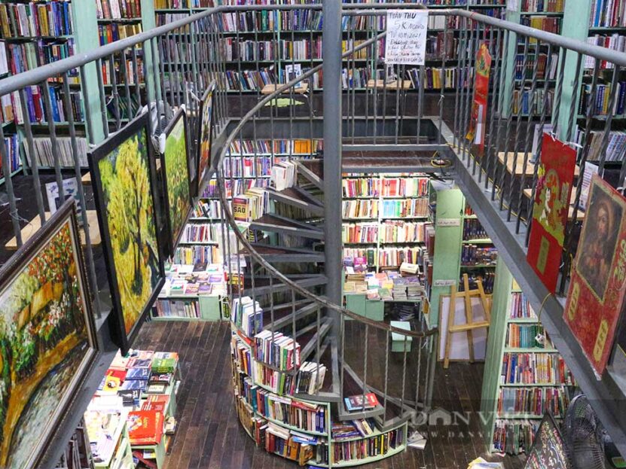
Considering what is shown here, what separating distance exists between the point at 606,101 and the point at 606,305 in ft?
17.3

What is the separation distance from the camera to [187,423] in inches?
244

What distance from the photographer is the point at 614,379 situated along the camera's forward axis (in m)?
2.08

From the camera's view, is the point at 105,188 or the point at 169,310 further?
the point at 169,310

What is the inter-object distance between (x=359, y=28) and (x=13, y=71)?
13.2ft

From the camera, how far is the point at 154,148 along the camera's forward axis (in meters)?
2.75

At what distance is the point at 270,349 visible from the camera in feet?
16.6

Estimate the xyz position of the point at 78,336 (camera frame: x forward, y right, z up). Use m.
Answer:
(1.95, -0.77, -0.33)

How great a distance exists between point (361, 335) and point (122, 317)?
5.60 metres

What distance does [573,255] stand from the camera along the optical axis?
287cm

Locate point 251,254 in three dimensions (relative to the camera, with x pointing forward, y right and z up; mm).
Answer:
(4523, -468, -148)

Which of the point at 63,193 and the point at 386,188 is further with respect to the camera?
the point at 386,188

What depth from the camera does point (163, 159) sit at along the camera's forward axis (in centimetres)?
284

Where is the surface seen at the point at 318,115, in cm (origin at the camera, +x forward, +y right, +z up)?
(638, 6, 127)

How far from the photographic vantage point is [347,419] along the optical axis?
545cm

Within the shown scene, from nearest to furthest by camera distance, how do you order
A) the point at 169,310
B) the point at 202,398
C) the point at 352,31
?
the point at 352,31 → the point at 202,398 → the point at 169,310

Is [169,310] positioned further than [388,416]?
Yes

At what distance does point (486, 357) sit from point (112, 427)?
372 centimetres

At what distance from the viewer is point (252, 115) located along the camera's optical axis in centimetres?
526

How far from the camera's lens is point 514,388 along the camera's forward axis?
5.71 metres

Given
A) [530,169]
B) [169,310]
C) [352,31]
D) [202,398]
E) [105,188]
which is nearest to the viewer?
[105,188]

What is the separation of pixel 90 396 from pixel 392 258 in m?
6.04

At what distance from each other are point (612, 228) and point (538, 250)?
0.87 meters
